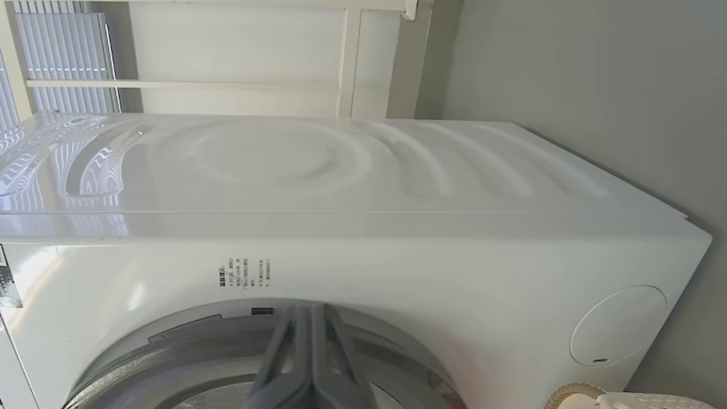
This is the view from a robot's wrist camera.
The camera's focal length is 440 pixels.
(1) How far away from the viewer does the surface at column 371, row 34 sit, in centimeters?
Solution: 110.8cm
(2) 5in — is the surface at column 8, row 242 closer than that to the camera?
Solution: no
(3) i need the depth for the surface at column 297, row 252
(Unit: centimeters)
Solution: 33.6cm
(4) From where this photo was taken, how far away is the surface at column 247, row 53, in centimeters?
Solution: 105.4cm
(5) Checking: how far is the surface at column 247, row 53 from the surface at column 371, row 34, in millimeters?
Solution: 302mm
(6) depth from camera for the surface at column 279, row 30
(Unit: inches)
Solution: 41.4in
